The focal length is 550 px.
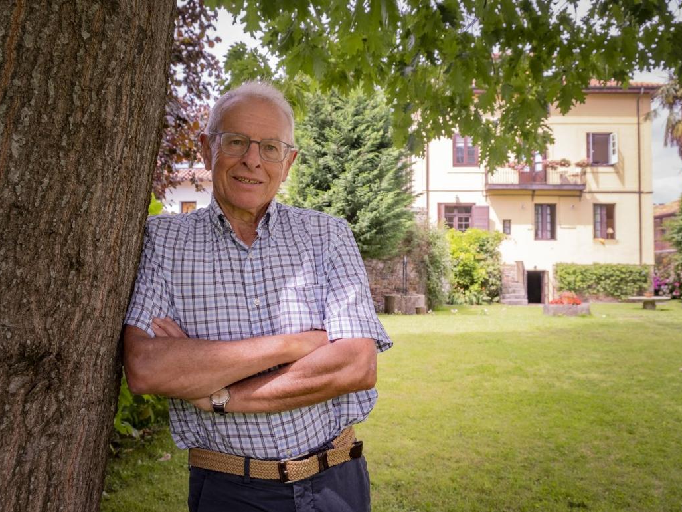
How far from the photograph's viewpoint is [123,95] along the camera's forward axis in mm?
1226

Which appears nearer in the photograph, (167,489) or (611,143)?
(167,489)

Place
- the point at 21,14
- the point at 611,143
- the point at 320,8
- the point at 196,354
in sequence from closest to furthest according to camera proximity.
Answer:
the point at 21,14, the point at 196,354, the point at 320,8, the point at 611,143

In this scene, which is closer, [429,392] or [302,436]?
[302,436]

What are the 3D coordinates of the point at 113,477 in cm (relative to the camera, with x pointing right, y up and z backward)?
(-166, -162, -402)

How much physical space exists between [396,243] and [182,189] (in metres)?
13.7

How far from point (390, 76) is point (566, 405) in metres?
4.09

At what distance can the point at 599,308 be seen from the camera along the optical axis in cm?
1726

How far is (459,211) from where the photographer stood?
898 inches

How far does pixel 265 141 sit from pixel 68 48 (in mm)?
772

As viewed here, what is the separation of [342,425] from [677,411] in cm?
558

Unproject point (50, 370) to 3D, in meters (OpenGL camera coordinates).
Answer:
(-0.62, -0.24, -1.16)

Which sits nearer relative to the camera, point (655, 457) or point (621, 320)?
point (655, 457)

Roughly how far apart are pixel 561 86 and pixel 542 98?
0.18 meters

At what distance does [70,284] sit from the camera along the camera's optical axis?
118cm

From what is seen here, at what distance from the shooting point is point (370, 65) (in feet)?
13.5

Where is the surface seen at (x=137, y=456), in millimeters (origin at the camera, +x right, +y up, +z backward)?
(-1651, -1622, -4442)

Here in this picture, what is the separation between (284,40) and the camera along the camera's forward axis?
3.63 m

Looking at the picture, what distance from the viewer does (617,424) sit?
17.9ft

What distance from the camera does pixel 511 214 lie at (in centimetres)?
2247

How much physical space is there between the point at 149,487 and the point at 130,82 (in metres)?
3.45

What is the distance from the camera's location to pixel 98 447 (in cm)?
132

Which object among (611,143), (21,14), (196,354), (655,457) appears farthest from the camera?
(611,143)
